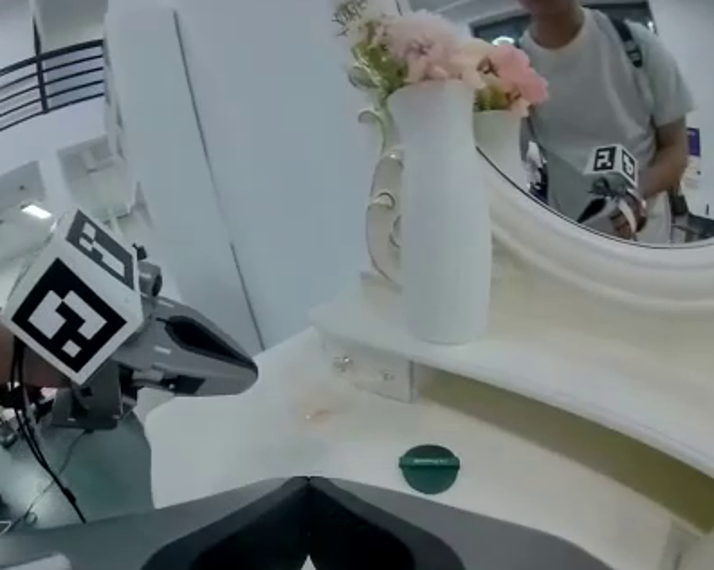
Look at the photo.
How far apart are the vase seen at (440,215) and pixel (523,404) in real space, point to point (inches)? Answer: In the real scene, the vase seen at (440,215) and pixel (523,404) are separated by 9.2 inches, point to point.
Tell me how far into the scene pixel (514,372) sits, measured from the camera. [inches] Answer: The camera sees pixel (514,372) at a depth of 8.8 inches.
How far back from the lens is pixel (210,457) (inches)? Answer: Judging by eye, pixel (210,457) is 10.4 inches from the camera.
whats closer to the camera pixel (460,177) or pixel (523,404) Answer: In the comparison between pixel (460,177) and pixel (523,404), the closer to the camera is pixel (460,177).
